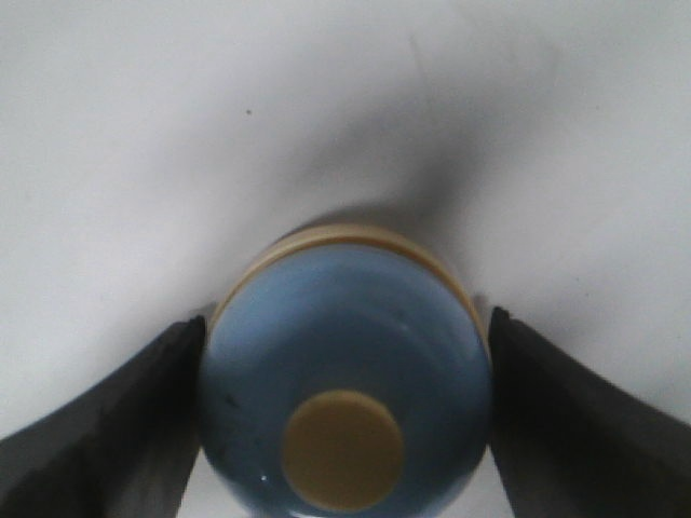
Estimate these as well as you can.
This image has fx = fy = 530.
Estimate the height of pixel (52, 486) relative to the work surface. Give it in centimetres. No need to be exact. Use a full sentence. Pixel (52, 486) is 7 cm above the work surface.
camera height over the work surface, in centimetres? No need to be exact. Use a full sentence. The camera is 13 cm above the work surface.
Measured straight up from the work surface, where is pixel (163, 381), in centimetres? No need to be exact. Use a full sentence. Pixel (163, 381) is 4 cm above the work surface.
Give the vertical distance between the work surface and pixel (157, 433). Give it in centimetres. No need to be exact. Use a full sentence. Pixel (157, 433) is 4 cm above the work surface.
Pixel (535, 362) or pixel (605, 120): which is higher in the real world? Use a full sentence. The one that's higher is pixel (535, 362).
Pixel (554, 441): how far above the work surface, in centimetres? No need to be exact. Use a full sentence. Pixel (554, 441) is 5 cm above the work surface.
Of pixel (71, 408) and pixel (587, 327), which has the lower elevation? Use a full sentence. Of pixel (71, 408) and pixel (587, 327), pixel (587, 327) is lower.
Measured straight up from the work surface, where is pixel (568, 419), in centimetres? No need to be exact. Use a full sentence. Relative to the work surface, the height of pixel (568, 419) is 5 cm.
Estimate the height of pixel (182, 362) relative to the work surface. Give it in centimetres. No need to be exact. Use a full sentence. Pixel (182, 362) is 3 cm above the work surface.
